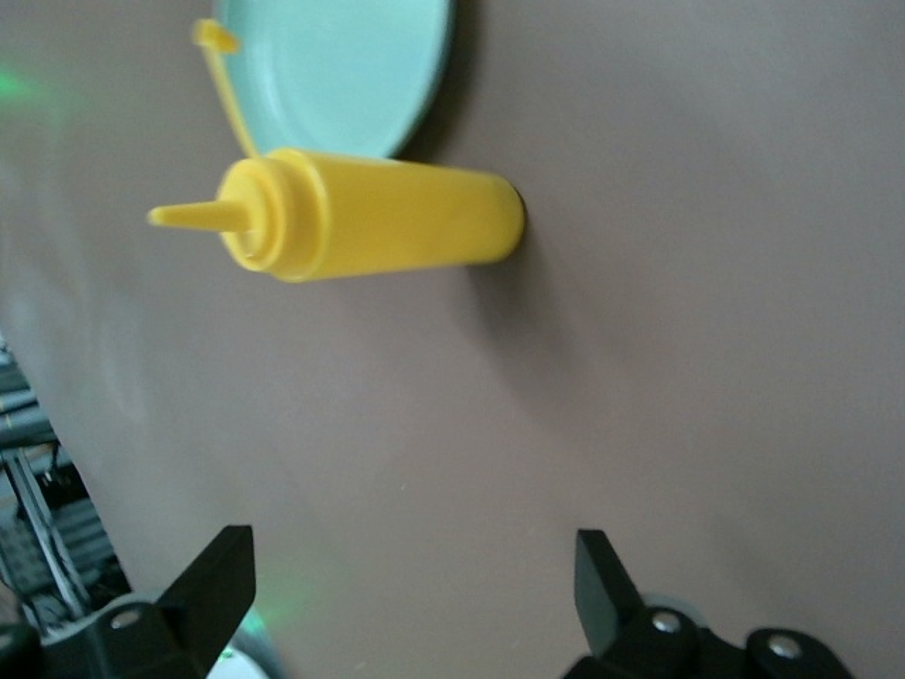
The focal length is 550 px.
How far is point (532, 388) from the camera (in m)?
0.300
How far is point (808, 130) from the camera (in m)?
0.211
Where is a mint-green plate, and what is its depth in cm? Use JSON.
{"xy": [337, 77], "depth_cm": 34.5}
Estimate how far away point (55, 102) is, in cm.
60.6
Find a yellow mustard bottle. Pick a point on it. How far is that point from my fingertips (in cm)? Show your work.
Where the fingertips would meet: pixel (420, 541), depth ≈ 16.4 cm
Yellow mustard bottle: pixel (300, 215), depth ≈ 17.8 cm
Forward = object depth - fingertip depth = 17.8 - 16.4 = 1.4 cm
Right of the fingertips ≈ -4.0 cm
Down from the fingertips ≈ -10.1 cm
Distance = √(forward² + right² + down²) = √(1.4² + (-4.0)² + (-10.1)²) = 11.0 cm
